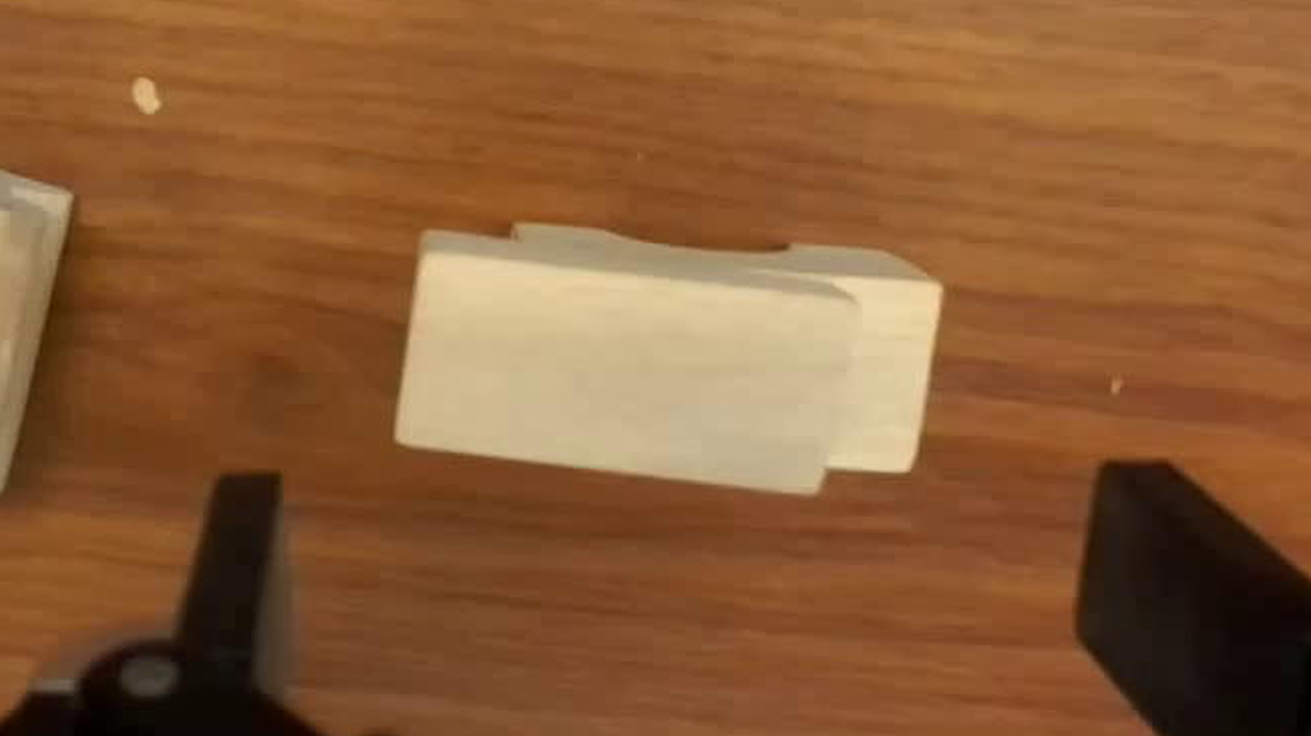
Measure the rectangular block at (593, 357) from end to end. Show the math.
True span ~ 6.0 cm
Opposite edges: (411, 334), (846, 389)
Apparent span = sqrt((846 - 411)**2 + (389 - 334)**2) = 438 px
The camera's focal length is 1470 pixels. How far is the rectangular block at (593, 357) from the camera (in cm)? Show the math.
Distance = focal length * true span / apparent span = 1470 * 6.0 / 438 = 20.1 cm
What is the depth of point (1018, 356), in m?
0.250
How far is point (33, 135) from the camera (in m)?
0.242
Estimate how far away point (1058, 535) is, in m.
0.259
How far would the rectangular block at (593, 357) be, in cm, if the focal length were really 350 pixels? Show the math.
Distance = focal length * true span / apparent span = 350 * 6.0 / 438 = 4.8 cm
